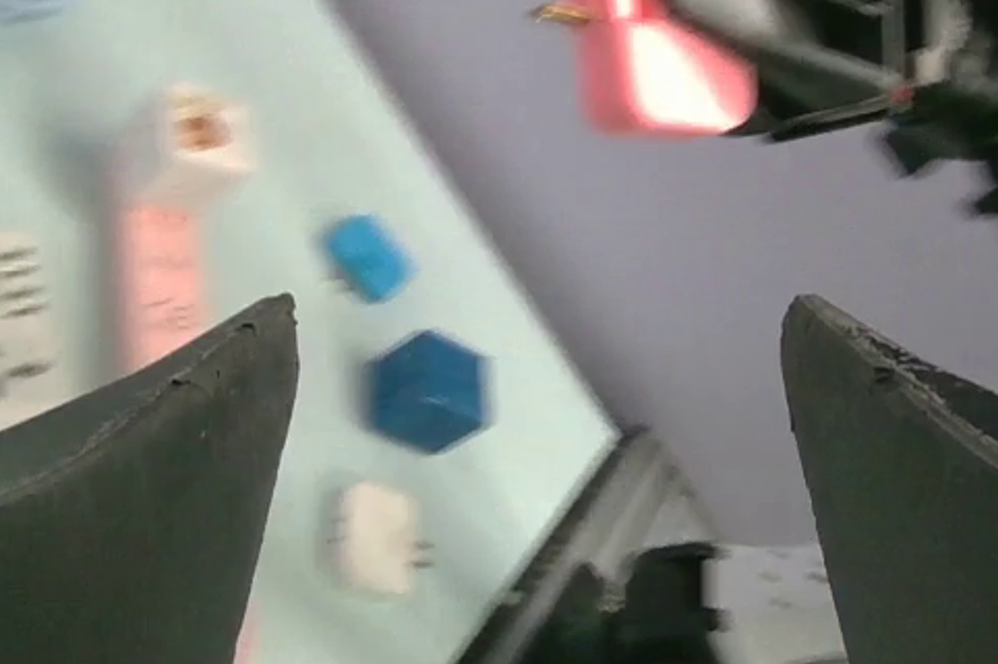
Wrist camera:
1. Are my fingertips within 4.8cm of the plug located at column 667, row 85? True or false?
false
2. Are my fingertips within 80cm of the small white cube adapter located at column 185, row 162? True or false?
true
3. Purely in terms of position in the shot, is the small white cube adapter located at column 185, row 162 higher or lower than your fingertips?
higher
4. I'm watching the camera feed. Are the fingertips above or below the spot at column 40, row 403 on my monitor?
above
